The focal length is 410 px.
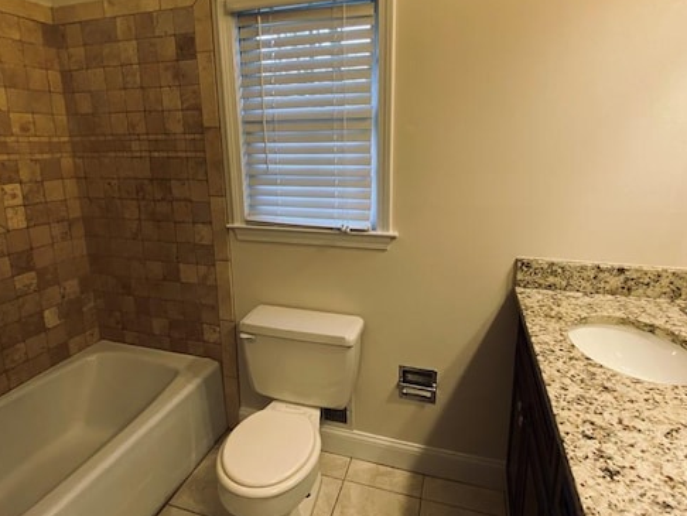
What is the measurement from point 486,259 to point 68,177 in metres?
2.01

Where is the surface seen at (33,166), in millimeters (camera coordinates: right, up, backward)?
(-1434, 428, -1840)

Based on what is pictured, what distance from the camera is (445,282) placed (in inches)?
66.0

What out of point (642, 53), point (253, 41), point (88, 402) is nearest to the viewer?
point (642, 53)

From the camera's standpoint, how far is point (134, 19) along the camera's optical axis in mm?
1720

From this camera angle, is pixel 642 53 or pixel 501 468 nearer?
pixel 642 53

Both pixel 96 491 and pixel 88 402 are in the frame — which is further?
pixel 88 402

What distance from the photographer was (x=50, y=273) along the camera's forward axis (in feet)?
6.50

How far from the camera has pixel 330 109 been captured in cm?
160

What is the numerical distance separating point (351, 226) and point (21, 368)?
5.49 feet

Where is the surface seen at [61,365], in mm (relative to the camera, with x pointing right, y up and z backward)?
(-1402, -527, -2051)

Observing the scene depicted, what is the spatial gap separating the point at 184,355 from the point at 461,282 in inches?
55.8

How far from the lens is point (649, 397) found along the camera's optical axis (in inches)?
37.4

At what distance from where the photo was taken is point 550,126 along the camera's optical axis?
1.43 m

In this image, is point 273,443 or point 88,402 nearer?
point 273,443

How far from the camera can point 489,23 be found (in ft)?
4.55

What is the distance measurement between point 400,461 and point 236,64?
6.16 ft

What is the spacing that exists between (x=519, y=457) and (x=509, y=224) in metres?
0.79

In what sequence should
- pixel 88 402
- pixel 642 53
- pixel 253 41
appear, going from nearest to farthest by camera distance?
pixel 642 53, pixel 253 41, pixel 88 402

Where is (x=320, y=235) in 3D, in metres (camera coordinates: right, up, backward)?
(-0.10, 0.10, -1.75)

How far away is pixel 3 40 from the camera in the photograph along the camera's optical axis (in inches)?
65.5

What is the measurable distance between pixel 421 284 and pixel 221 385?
3.72ft

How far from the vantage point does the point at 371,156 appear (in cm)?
161
